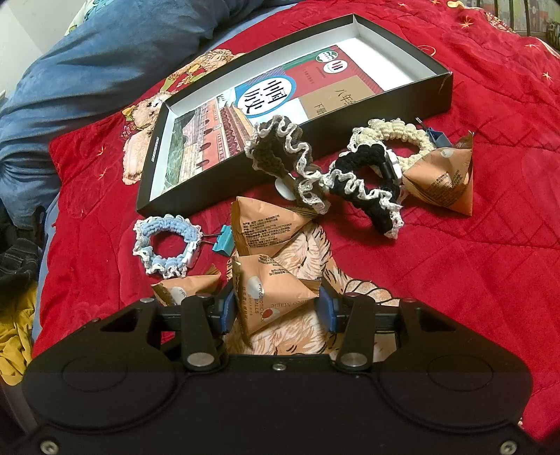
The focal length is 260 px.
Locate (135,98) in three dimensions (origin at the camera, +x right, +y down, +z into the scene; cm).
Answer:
(-36.8, -31.5, 54.5)

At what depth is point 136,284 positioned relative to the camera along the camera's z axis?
0.753ft

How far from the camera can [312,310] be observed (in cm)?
15.1

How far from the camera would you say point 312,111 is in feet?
0.813

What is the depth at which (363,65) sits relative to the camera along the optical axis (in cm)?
25.8

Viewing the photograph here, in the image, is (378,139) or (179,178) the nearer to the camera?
(378,139)

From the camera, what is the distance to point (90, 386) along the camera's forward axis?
0.123 feet

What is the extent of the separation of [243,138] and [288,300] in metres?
0.197

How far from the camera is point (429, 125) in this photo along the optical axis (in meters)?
0.191

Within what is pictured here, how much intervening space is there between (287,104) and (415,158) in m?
0.163

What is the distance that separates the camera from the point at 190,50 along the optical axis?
553 millimetres

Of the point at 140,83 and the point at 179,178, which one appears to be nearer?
the point at 179,178

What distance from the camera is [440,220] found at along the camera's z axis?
0.492 ft

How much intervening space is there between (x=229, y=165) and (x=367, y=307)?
16.4 cm

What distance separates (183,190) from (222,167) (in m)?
0.044

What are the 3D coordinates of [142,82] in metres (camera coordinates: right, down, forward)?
(-0.341, -0.347, 0.523)

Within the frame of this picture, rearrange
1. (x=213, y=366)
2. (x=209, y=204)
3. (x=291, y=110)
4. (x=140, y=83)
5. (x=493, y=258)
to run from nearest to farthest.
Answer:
(x=213, y=366) → (x=493, y=258) → (x=209, y=204) → (x=291, y=110) → (x=140, y=83)

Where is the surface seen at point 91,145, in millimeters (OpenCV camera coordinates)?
(-435, -176, 471)

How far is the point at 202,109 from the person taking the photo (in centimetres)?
34.0

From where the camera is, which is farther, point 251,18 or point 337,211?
point 251,18

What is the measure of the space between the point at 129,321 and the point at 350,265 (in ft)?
0.419

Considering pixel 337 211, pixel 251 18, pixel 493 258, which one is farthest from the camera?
pixel 251 18

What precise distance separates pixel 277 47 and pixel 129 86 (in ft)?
1.387
